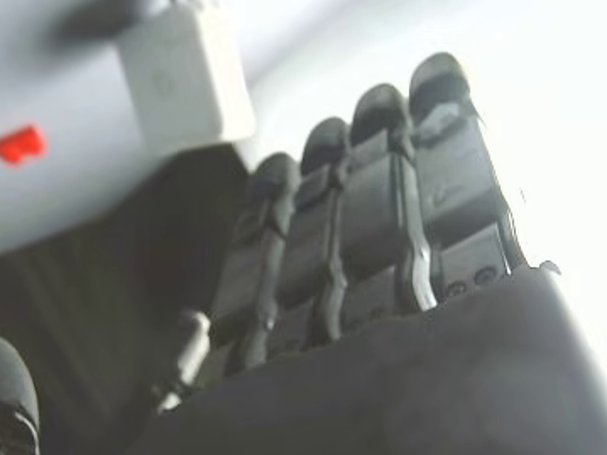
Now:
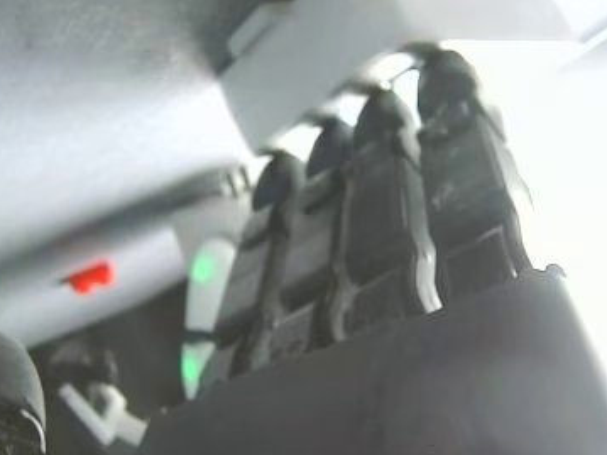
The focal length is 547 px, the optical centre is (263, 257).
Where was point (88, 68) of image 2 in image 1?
out of view
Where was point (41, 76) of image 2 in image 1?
out of view
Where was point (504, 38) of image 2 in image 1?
out of view
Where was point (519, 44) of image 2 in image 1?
out of view
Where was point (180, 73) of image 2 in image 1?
out of view
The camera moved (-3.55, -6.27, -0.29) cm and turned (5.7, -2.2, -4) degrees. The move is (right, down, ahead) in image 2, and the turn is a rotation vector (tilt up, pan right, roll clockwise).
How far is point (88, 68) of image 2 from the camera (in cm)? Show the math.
Same point in image 1: out of view, so can't triangulate
Depth ≈ 15.7 cm
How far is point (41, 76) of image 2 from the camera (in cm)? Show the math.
Same point in image 1: out of view, so can't triangulate
Depth ≈ 15.0 cm
